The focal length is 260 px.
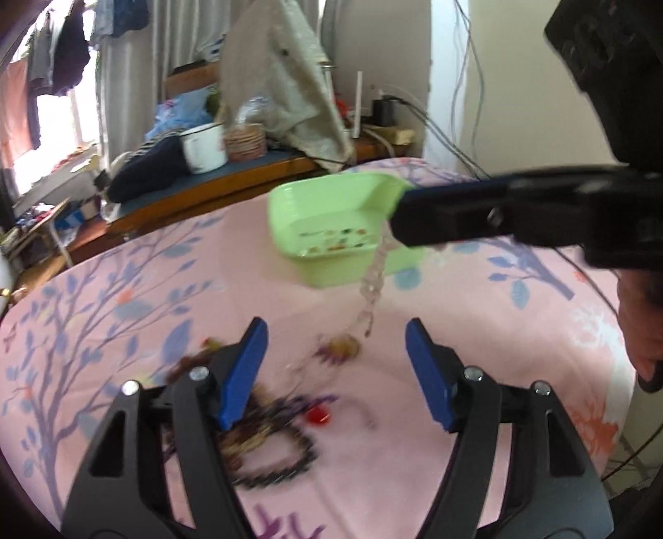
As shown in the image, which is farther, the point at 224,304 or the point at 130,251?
the point at 130,251

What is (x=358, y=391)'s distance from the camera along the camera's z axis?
0.16 m

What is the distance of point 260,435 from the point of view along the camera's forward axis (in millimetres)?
132

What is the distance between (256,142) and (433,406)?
498 millimetres

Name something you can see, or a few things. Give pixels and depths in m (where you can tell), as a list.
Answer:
- clear crystal bead strand [372,282]
- pink cloth [476,315]: 0.207 m
- white enamel mug [203,145]: 0.381 m
- red bead [319,415]: 0.145 m
- green plastic tray [327,207]: 0.345 m
- basket [247,143]: 0.431 m

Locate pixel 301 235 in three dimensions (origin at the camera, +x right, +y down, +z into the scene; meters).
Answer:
(-0.042, -0.032, 0.307)

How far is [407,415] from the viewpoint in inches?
5.75

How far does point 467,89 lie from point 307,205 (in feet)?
1.75

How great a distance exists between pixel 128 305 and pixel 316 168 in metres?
0.40

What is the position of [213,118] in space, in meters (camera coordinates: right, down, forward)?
(-0.450, -0.529, 0.755)

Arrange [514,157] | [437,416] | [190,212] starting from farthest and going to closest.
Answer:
[514,157] → [190,212] → [437,416]

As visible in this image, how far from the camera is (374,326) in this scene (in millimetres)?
207

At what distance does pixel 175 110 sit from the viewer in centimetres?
71.8

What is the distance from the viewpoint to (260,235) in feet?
1.04

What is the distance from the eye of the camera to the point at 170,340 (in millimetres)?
191

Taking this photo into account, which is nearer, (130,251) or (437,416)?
(437,416)

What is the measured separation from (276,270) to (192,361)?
0.13 m

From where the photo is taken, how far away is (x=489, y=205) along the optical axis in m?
0.07
